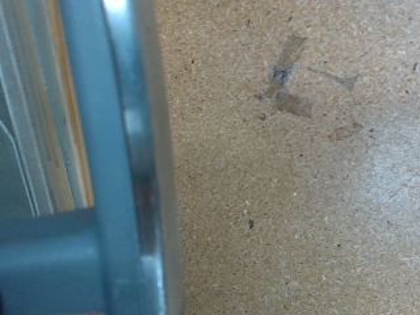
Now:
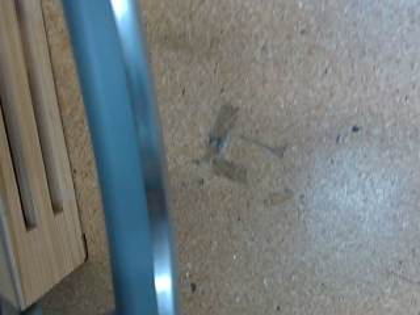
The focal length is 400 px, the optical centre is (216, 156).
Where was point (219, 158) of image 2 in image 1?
[283, 92]
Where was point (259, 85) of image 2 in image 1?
[330, 12]
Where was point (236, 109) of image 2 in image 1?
[305, 39]
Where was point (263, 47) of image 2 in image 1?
out of view
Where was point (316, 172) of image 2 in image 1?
[389, 104]
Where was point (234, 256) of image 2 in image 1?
[294, 193]
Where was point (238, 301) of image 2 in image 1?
[296, 238]
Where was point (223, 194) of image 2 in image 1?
[286, 130]
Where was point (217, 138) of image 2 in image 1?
[282, 71]
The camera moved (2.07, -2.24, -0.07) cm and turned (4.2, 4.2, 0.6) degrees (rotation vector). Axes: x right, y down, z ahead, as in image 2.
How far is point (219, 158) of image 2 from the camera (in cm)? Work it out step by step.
In image 1: (283, 92)
Lens distortion: small
Corrected for the turn = (283, 92) rotated by (-4.2, -4.2, -0.6) degrees = (252, 122)
Parallax in y = 122 - 158 = -36 px
Pixels from centre = 122 - 156 = -34 px
Depth = (focal length * move down - pixels from centre * move ahead) / parallax = (400 * (-2.24) - (-34) * (-0.07)) / (-36) = (-896 - 2.38) / (-36) = -898.38 / (-36) = 25.0 cm
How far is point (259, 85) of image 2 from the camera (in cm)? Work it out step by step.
In image 1: (330, 12)
Lens distortion: small
Corrected for the turn = (330, 12) rotated by (-4.2, -4.2, -0.6) degrees = (295, 46)
Parallax in y = 46 - 85 = -39 px
Pixels from centre = 46 - 156 = -110 px
Depth = (focal length * move down - pixels from centre * move ahead) / parallax = (400 * (-2.24) - (-110) * (-0.07)) / (-39) = (-896 - 7.7) / (-39) = -903.7 / (-39) = 23.2 cm
